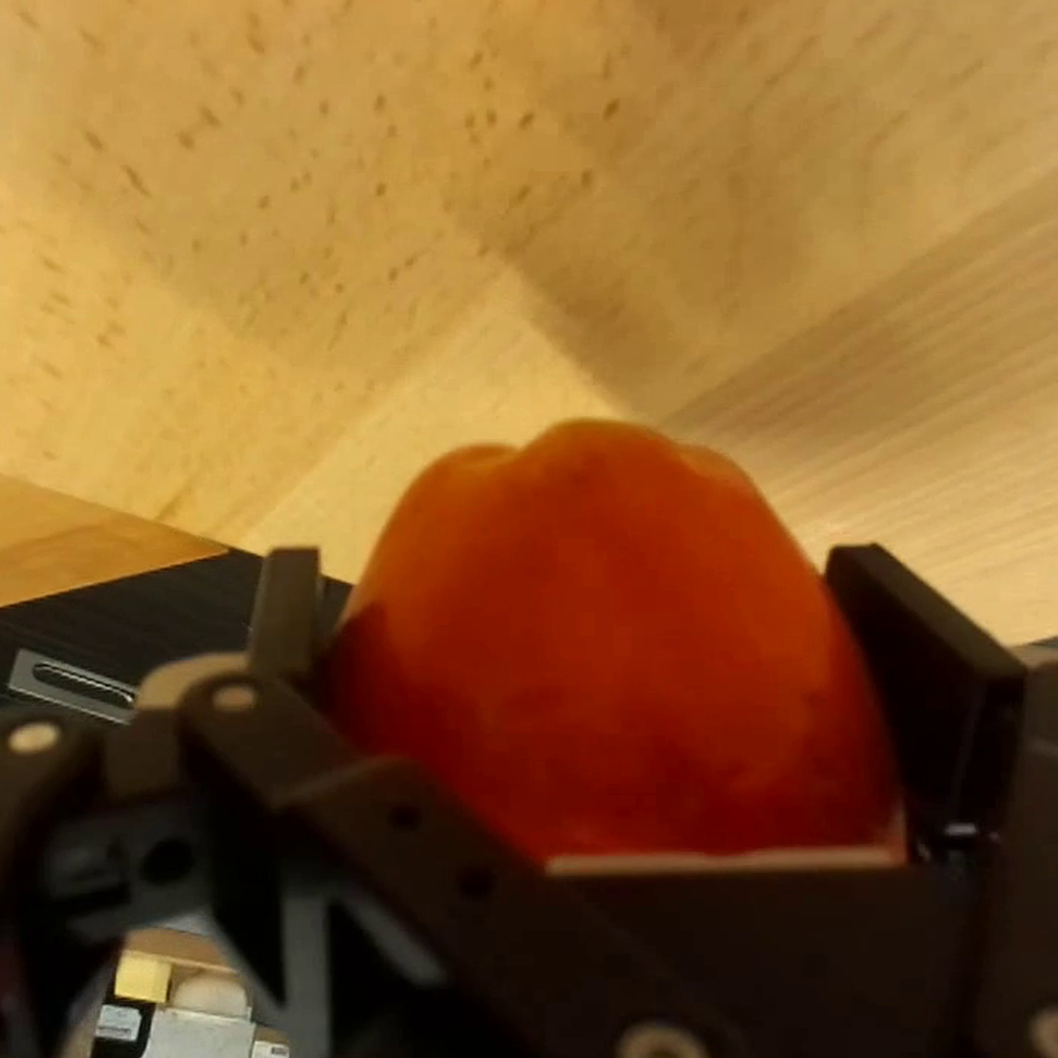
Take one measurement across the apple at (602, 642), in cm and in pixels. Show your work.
Physical size ≈ 6.1 cm
Endpoints: (332, 650), (851, 635)
Size in the image = √((851 - 332)² + (650 - 635)²) = 519 px
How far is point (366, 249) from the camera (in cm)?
16.1
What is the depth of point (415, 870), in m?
0.08
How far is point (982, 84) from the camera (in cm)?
11.9
